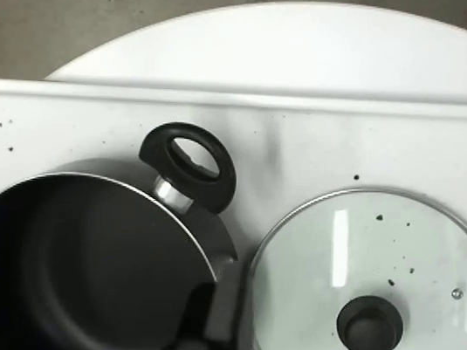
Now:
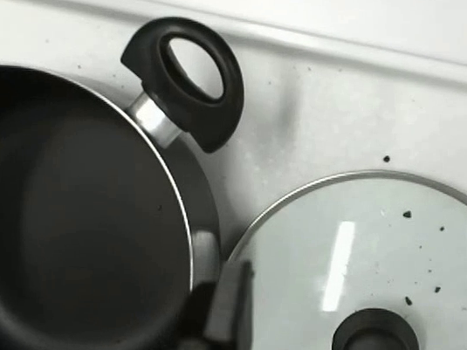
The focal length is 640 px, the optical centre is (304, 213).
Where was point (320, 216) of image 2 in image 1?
[313, 229]
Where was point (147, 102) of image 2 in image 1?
[164, 183]
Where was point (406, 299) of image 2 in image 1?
[389, 281]
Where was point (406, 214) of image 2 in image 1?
[378, 217]
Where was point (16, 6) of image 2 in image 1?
[44, 103]
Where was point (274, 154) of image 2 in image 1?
[269, 186]
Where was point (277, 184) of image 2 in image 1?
[275, 209]
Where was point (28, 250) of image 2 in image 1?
[93, 286]
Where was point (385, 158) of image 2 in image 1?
[355, 177]
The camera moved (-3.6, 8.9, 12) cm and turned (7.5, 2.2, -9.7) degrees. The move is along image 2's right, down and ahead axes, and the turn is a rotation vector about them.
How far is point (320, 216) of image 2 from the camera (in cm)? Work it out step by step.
Match in image 1: (313, 229)
Lens distortion: small
Without the rotation = (313, 229) rotated by (-7.5, -2.2, 9.7) degrees = (278, 312)
Parallax in y = 312 - 216 = 96 px
Pixels from centre = 312 - 213 = 99 px
Depth = (focal length × move down - pixels from centre × move ahead) / parallax = (640 × 8.9 - 99 × 12) / 96 = (5696 - 1188) / 96 = 4508 / 96 = 47.0 cm
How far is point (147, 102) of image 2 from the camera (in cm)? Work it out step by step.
Match in image 1: (164, 183)
Lens distortion: small
Without the rotation = (164, 183) rotated by (-7.5, -2.2, 9.7) degrees = (138, 241)
Parallax in y = 241 - 102 = 139 px
Pixels from centre = 241 - 213 = 28 px
Depth = (focal length × move down - pixels from centre × move ahead) / parallax = (640 × 8.9 - 28 × 12) / 139 = (5696 - 336) / 139 = 5360 / 139 = 38.6 cm
